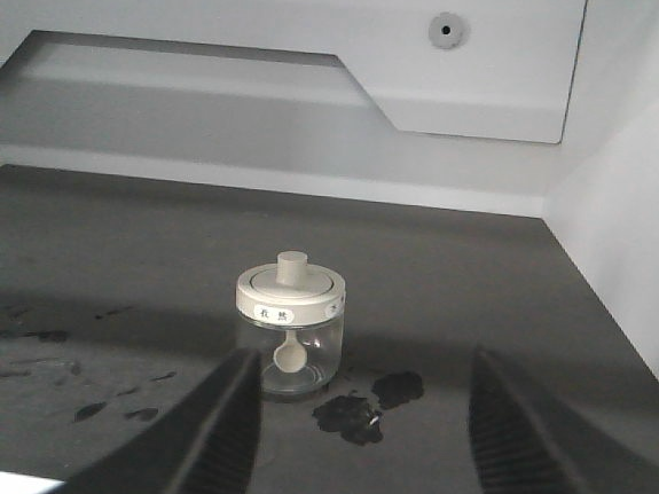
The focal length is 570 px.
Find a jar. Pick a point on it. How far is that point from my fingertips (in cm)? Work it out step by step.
Where the fingertips would meet: at (367, 390), depth ≈ 12.0 cm
Jar: at (291, 299), depth ≈ 39.1 cm
Forward = object depth − fingertip depth = 39.1 − 12.0 = 27.1 cm
Right of the fingertips ≈ -5.2 cm
Down from the fingertips ≈ 0.5 cm
Straight-line distance = √(forward² + right² + down²) = √(27.1² + (-5.2)² + 0.5²) = 27.6 cm
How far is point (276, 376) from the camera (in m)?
0.411
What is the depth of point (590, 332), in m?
0.564
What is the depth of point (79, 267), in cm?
62.2
